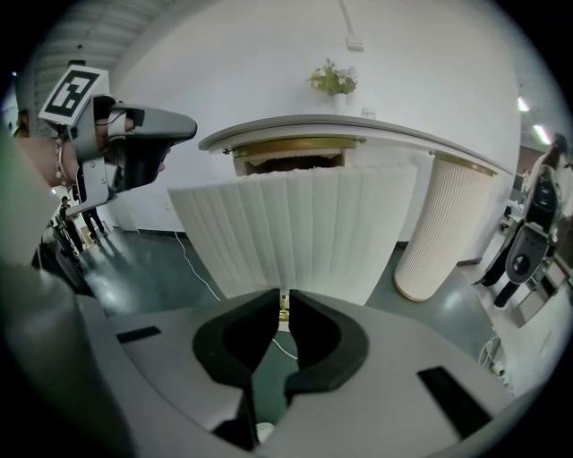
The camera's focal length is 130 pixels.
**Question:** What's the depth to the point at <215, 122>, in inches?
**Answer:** Roughly 27.5 inches.

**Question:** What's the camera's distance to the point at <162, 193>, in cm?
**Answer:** Maybe 109.6 centimetres.

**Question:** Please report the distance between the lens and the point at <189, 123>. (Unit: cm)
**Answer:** 12.3 centimetres or so.

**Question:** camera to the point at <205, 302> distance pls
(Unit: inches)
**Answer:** It's about 28.7 inches away.

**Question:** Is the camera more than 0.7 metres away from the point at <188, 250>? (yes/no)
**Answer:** Yes.

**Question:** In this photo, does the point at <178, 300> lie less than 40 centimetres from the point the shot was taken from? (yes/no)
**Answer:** No.

